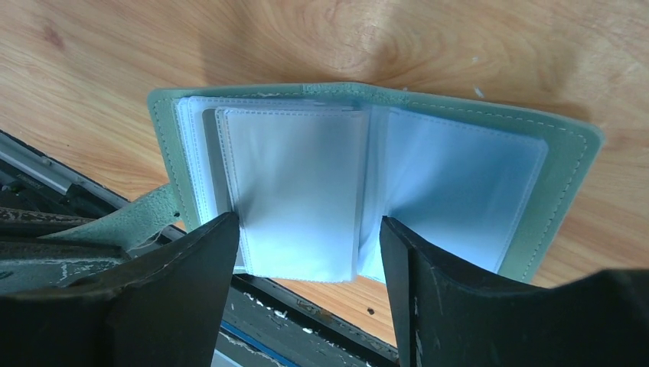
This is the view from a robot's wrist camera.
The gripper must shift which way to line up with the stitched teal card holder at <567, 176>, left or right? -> right
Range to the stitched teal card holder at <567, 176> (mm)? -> approx. 109mm
